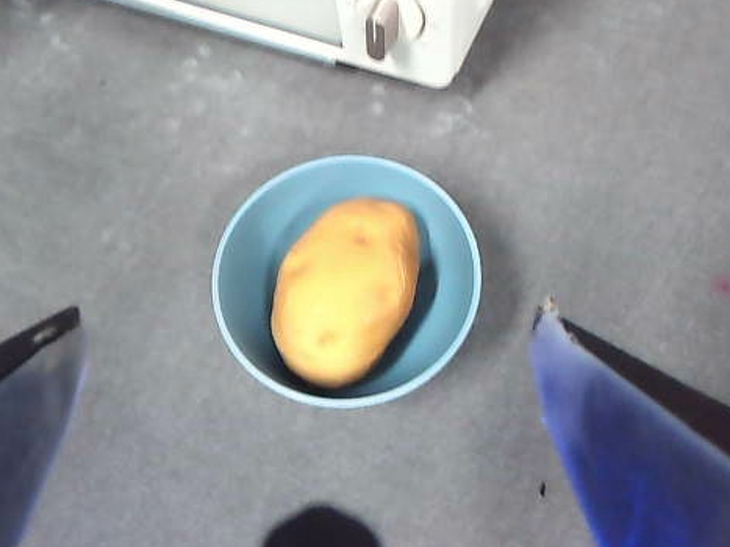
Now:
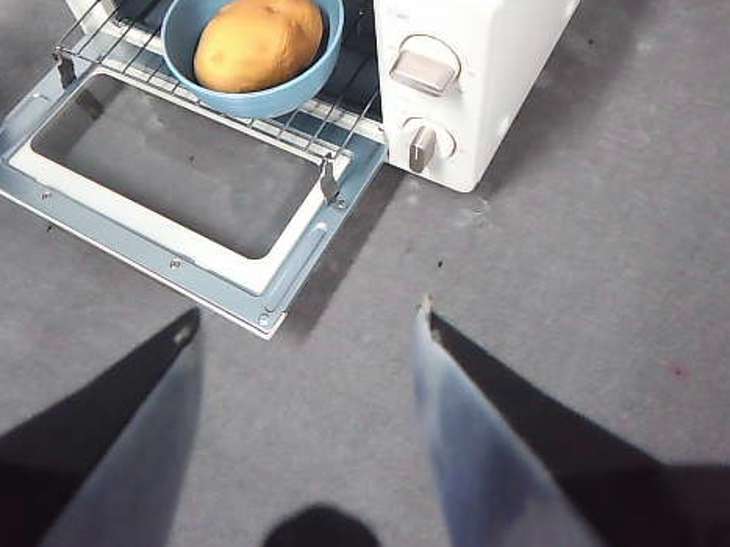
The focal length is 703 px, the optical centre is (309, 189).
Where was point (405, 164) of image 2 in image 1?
[362, 53]
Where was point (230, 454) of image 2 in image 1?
[161, 437]
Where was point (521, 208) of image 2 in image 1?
[511, 106]
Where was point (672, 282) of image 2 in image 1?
[707, 177]
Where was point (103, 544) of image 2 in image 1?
on the gripper
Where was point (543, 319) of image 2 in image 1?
[548, 237]
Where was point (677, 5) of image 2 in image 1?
out of view
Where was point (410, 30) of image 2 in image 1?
out of view
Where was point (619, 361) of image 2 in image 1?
[649, 280]
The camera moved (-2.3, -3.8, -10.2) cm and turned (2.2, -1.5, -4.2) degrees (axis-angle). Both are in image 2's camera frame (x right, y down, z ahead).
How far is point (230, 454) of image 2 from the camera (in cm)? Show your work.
In image 1: (161, 437)
Lens distortion: small
Corrected for the turn = (161, 437) rotated by (-2.2, 1.5, 4.2) degrees = (159, 455)
Disparity in x = 159 − 230 = -71 px
Pixels from centre = 159 − 309 = -150 px
Depth = (focal length × move right − pixels from centre × move ahead) ÷ disparity = (703 × (-2.3) − (-150) × (-10.2)) ÷ (-71) = (-1616.9 − 1530) ÷ (-71) = -3146.9 ÷ (-71) = 44.3 cm
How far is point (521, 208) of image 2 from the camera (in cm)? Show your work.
In image 1: (511, 106)
Lens distortion: small
Corrected for the turn = (511, 106) rotated by (-2.2, 1.5, 4.2) degrees = (535, 148)
Disparity in y = 148 − 208 = -60 px
Pixels from centre = 148 − 189 = -41 px
Depth = (focal length × move down − pixels from centre × move ahead) ÷ disparity = (703 × (-3.8) − (-41) × (-10.2)) ÷ (-60) = (-2671.4 − 418.2) ÷ (-60) = -3089.6 ÷ (-60) = 51.5 cm
